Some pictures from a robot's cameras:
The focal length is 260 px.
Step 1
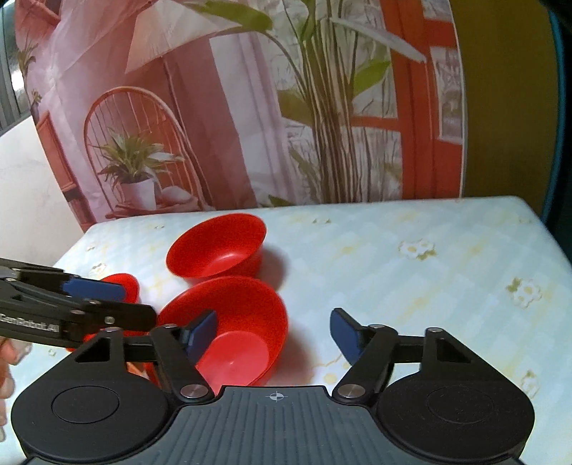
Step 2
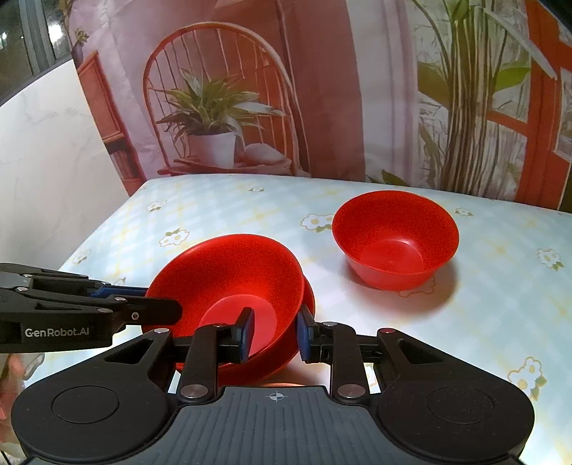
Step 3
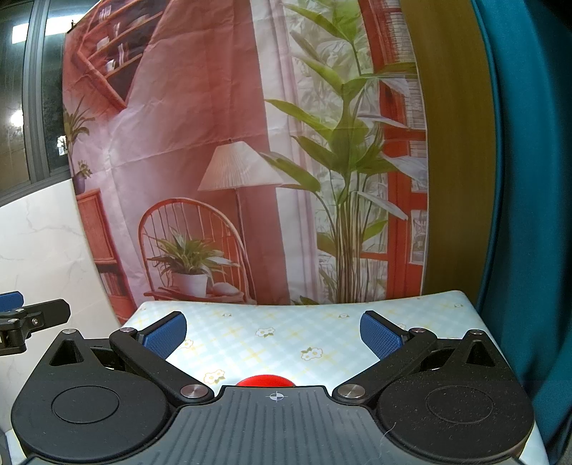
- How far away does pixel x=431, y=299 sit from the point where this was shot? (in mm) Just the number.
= 616
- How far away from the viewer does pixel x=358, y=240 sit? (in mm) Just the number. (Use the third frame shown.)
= 669
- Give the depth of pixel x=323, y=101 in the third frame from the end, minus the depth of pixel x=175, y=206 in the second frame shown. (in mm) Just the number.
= -77
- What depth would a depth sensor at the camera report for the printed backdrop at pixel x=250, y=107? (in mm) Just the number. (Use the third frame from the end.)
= 411
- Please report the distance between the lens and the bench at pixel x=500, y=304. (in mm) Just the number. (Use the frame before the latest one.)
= 180
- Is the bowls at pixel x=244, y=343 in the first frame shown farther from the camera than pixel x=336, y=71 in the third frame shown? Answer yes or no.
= no
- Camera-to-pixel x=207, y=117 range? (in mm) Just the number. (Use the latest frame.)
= 637
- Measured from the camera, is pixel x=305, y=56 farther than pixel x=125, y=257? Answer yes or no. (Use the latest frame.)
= no
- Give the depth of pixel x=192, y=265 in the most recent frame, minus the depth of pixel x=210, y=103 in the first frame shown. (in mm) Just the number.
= 410
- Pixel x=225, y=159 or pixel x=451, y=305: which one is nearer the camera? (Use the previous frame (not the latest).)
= pixel x=451, y=305
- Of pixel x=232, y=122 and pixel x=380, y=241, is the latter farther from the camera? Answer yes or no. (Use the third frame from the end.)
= no
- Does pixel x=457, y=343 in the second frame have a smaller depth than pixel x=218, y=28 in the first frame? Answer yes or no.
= yes
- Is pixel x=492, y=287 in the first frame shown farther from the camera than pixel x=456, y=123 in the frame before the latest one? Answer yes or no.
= no
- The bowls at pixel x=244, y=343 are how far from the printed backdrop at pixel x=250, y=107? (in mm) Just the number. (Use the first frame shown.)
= 375
